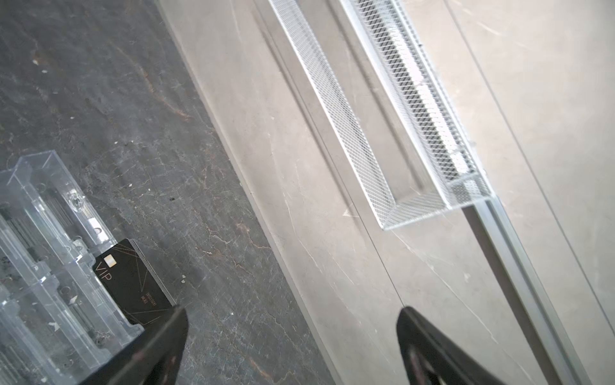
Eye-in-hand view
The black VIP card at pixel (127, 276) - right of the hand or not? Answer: No.
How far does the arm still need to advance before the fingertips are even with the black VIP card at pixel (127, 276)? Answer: Around 4.2 inches to go.
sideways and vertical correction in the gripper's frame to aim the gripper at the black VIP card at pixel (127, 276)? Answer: Move the gripper 6.8 inches to the left and 3.4 inches down.
